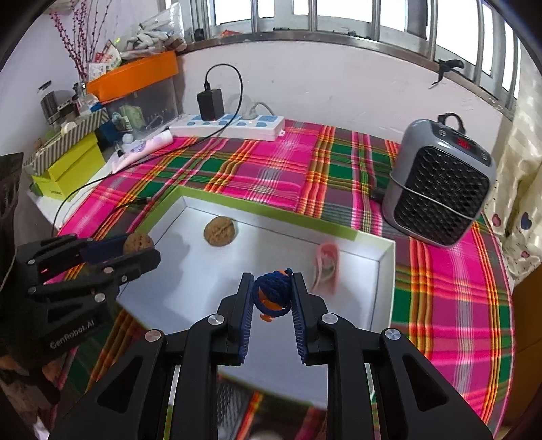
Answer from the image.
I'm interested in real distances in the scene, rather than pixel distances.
Between pixel (319, 207) and pixel (325, 308), the distance is 170 mm.
The straight-line distance between pixel (296, 61) and pixel (423, 107) is 314 mm.
The camera is separated from pixel (221, 218) by 201 mm.
Straight-line distance, pixel (238, 192) to pixel (230, 396): 227 mm.
